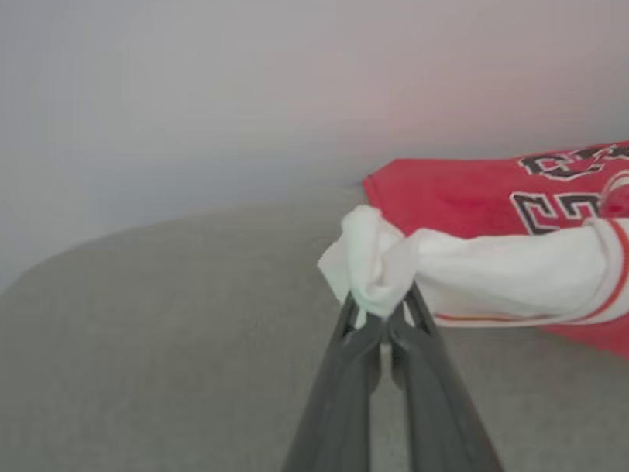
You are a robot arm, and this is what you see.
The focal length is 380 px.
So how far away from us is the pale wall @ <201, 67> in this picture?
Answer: It's about 32.4 centimeters away.
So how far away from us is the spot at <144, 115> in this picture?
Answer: It's about 37.2 centimeters away.
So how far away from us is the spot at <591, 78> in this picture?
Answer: It's about 31.8 centimeters away.
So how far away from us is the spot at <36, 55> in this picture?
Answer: It's about 32.9 centimeters away.
